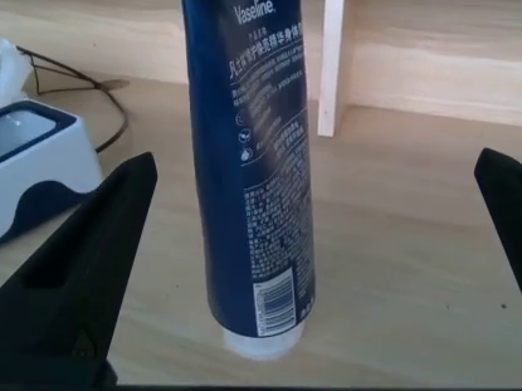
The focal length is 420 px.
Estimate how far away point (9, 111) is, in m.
0.343
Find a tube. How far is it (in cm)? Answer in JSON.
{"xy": [253, 143], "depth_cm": 14.2}
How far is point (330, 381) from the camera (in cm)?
21.2
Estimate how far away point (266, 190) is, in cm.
15.3
